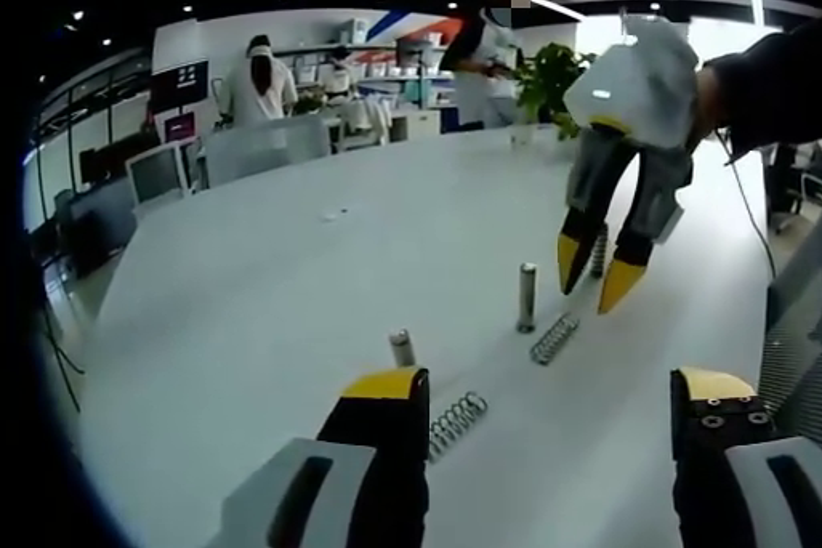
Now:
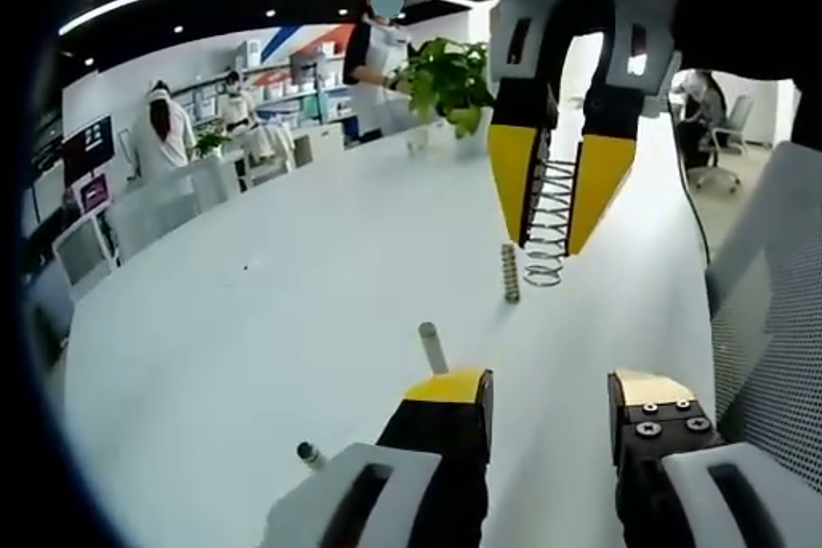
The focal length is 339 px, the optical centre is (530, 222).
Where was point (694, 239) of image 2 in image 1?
[765, 261]
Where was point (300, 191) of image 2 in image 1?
[401, 161]
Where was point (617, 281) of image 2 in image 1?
[691, 280]
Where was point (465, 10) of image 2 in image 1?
[574, 22]
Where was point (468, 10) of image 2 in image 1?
[577, 22]
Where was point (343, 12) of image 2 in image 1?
[453, 5]
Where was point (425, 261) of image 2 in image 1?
[521, 234]
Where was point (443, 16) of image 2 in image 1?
[551, 25]
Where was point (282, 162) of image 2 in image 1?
[377, 137]
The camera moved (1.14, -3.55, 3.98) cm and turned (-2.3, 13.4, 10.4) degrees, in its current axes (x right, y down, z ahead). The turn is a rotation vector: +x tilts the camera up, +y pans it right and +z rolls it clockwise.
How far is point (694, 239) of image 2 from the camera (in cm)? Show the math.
Match in image 1: (765, 261)
Lens distortion: too large to triangulate
Depth by eye ≈ 41.0 cm
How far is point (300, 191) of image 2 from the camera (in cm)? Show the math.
Match in image 1: (401, 161)
Lens distortion: too large to triangulate
Depth by eye ≈ 66.1 cm
